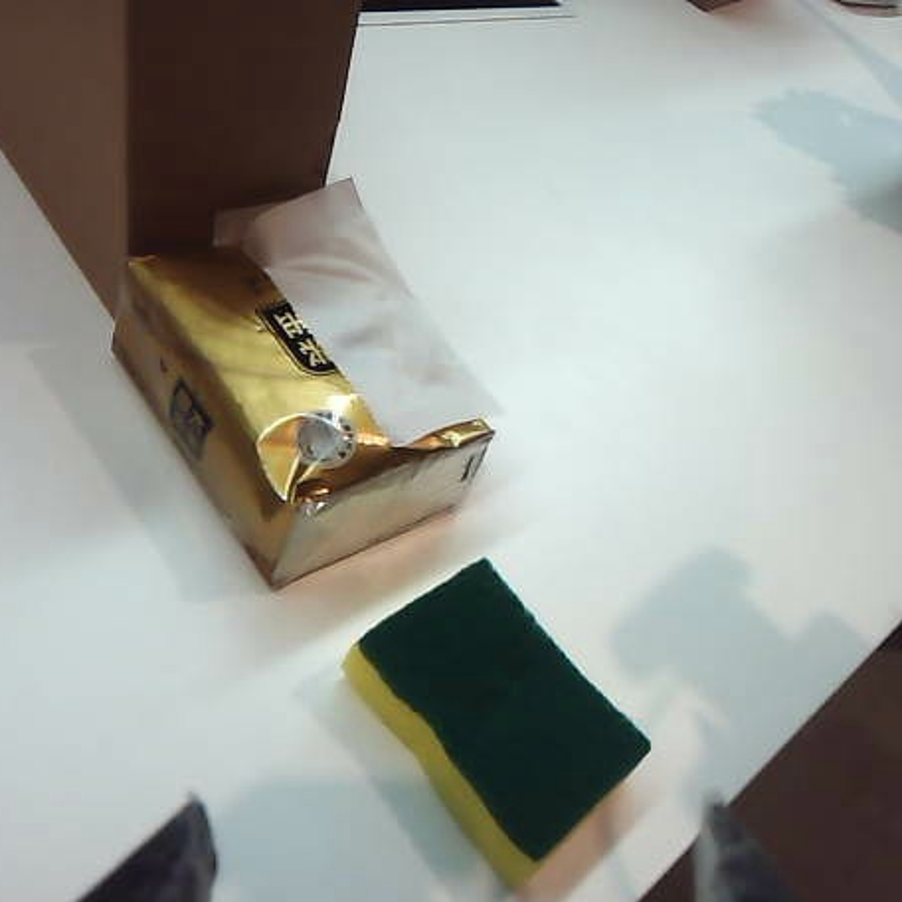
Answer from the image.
Q: Drawing a vertical line through the tissue pack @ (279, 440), how many of the sponge and the tissue pack lie strictly to its right in the picture: none or one?
(A) one
(B) none
A: (A)
Q: If the tissue pack tows the sponge behind it, which way is the pair heading in the image, left or right?
(A) right
(B) left
A: (B)
